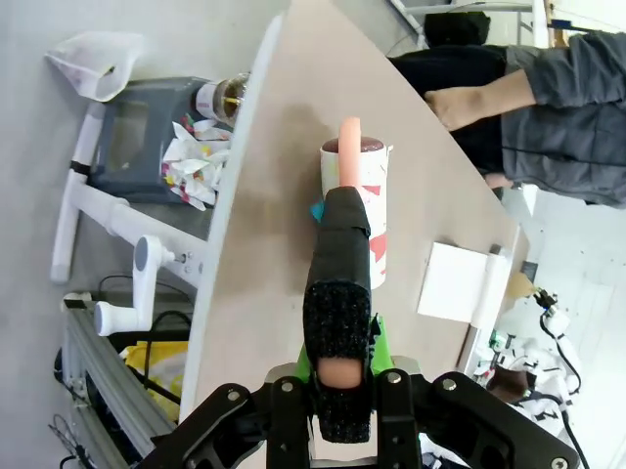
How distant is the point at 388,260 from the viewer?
372 millimetres

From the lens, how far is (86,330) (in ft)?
2.217

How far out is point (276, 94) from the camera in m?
0.203

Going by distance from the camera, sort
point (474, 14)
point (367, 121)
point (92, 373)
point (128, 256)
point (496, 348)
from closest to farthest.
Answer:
point (367, 121) < point (92, 373) < point (128, 256) < point (474, 14) < point (496, 348)

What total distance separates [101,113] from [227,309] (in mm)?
871

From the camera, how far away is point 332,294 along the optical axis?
4.01 inches

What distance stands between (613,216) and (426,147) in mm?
4042

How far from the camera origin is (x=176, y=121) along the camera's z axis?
601mm

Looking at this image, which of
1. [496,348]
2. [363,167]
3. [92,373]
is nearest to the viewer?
[363,167]

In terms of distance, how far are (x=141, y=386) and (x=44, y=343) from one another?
0.523 m

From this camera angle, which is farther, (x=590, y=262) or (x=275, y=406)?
(x=590, y=262)

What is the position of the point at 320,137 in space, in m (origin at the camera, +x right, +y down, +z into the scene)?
(0.000, -0.083, 0.244)

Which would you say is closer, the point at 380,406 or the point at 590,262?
the point at 380,406

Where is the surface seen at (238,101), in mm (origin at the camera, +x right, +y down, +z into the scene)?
(-141, -260, 559)

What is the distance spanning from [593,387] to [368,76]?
168.52 inches

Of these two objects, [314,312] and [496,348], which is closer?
[314,312]

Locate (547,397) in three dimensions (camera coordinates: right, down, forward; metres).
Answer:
(0.848, 0.541, 1.050)

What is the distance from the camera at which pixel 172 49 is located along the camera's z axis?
87.7 centimetres

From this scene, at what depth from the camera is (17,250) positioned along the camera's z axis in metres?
0.680

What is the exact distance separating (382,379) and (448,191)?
41.5 cm

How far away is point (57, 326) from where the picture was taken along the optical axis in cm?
80.0

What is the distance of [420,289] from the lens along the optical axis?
18.52 inches

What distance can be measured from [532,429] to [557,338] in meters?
2.346
